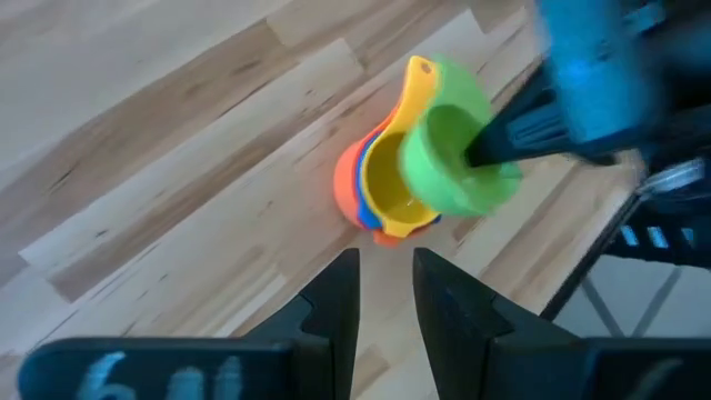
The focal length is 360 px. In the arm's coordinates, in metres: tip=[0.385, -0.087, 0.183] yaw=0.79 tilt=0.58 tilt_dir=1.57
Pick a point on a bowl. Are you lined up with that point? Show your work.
Bowl: pixel (447, 139)
Going straight down, the gripper lands at: (269, 238)
Gap right in the picture: about 0.087 m
Gap up in the picture: about 0.063 m
Picture right, in the arm's axes = (cos(yaw), sin(yaw)) = (cos(0.79), sin(0.79)) = (0.704, 0.710)
Picture up, in the arm's axes = (-sin(yaw), cos(yaw)) = (-0.710, 0.704)
Move = gap right * picture right + gap up * picture up = 0.087 * (0.704, 0.710) + 0.063 * (-0.710, 0.704) = (0.017, 0.106) m
Target = tip + move = (0.385, -0.087) + (0.017, 0.106) = (0.402, 0.019) m
Length of the move = sqrt(0.017^2 + 0.106^2) = 0.107 m
Lined up (within 0.02 m)? 0.107 >= 0.02, so no
